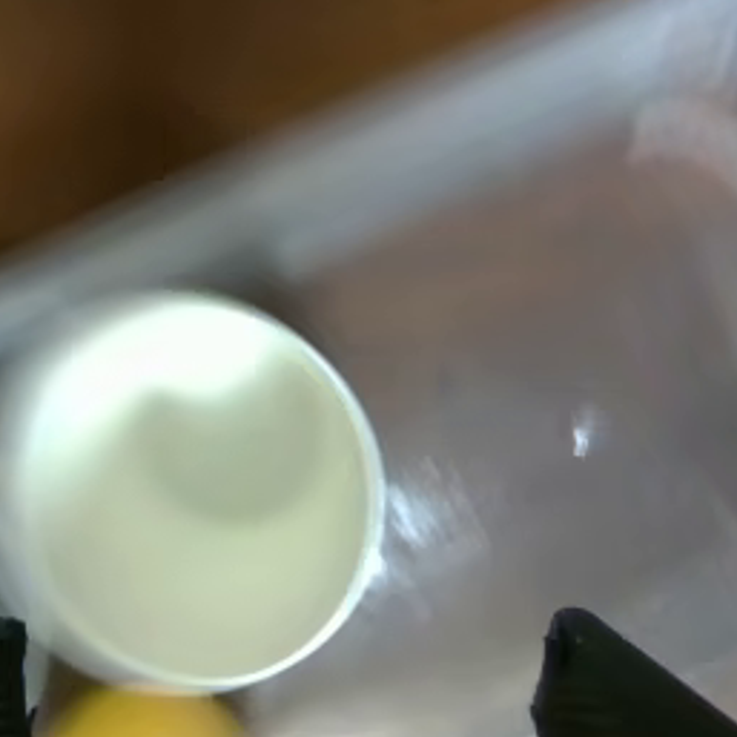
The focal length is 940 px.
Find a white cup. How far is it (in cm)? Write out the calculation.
Position in the image: (176, 443)
Opposite edges: (179, 293), (179, 689)
Size in pixels = 689 − 293 = 396 px
Physical size ≈ 8.0 cm
Distance = focal length × physical size / size in pixels = 940 × 8.0 / 396 = 19.0 cm
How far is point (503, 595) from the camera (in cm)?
27.8
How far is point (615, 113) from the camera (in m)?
0.28
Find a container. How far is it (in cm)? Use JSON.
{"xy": [718, 262], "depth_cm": 27.8}
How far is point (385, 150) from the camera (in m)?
0.28
